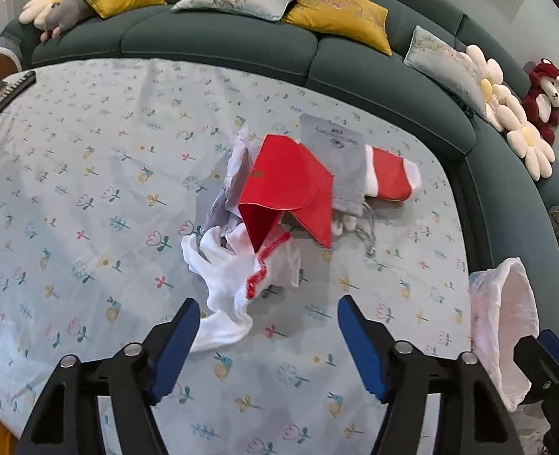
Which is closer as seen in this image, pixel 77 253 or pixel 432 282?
pixel 77 253

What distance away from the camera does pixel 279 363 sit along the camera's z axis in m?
0.169

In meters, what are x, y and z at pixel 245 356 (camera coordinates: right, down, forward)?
(-0.025, 0.097, 0.166)

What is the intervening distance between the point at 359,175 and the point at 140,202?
0.214 m

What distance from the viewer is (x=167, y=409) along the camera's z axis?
0.131 metres

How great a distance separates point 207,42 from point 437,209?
0.783m

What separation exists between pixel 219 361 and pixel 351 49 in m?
0.935

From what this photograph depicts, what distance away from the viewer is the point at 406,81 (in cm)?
66.4

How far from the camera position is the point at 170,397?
13.6 centimetres

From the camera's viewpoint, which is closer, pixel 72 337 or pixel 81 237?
pixel 72 337

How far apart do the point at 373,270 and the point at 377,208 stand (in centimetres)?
7.9

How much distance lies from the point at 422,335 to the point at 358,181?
17.3 cm

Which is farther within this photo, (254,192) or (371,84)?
(371,84)

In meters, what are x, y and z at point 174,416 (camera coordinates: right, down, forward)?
(-0.076, 0.140, 0.130)

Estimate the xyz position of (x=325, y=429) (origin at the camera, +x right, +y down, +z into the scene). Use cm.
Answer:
(4.1, 16.4, 14.8)

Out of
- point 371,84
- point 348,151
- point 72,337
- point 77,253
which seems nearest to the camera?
point 72,337

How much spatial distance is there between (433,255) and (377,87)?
25.17 inches

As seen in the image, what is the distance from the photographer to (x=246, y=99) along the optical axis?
0.315 metres

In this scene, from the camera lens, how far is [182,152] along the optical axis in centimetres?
24.4

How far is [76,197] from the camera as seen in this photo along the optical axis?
0.188 meters

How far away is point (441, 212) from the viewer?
301 millimetres

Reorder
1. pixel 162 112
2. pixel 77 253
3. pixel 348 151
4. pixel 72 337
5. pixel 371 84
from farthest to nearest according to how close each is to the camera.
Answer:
pixel 371 84
pixel 162 112
pixel 348 151
pixel 77 253
pixel 72 337

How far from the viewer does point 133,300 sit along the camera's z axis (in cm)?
16.4
